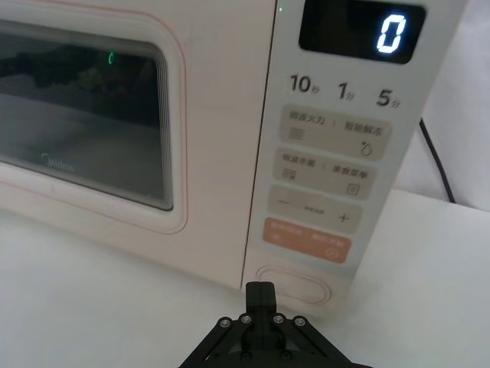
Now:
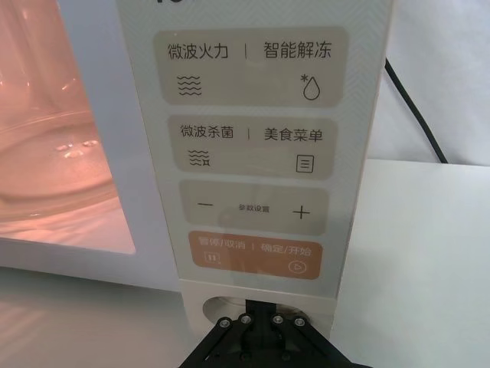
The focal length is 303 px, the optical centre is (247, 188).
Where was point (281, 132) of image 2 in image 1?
[343, 169]
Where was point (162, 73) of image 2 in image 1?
[282, 124]
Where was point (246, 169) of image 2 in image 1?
[316, 185]
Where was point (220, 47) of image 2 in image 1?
[320, 117]
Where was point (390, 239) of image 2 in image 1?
[395, 255]
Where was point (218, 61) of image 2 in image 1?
[317, 125]
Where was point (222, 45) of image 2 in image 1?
[322, 117]
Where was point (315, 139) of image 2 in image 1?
[362, 176]
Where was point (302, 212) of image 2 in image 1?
[344, 218]
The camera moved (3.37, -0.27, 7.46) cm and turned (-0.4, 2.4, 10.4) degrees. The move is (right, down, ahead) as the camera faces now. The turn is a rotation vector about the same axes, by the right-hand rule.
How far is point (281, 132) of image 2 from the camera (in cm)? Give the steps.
Same point in image 1: (343, 169)
Lens distortion: small
With the camera's turn undone = (343, 169) rotated by (0.4, -2.4, -10.4) degrees = (324, 151)
Shift in x = 324 - 281 = 43 px
Pixels from centre = 324 - 247 = 77 px
Depth = (focal length * move right - pixels from centre * move ahead) / shift = (303 * 3.37 - 77 * 7.46) / 43 = (1021.11 - 574.42) / 43 = 446.69 / 43 = 10.4 cm
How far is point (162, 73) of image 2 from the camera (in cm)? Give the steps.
Same point in image 1: (282, 124)
Lens distortion: small
With the camera's turn undone = (282, 124) rotated by (0.4, -2.4, -10.4) degrees = (257, 118)
Shift in x = 257 - 162 = 95 px
Pixels from centre = 257 - 247 = 10 px
Depth = (focal length * move right - pixels from centre * move ahead) / shift = (303 * 3.37 - 10 * 7.46) / 95 = (1021.11 - 74.6) / 95 = 946.51 / 95 = 10.0 cm
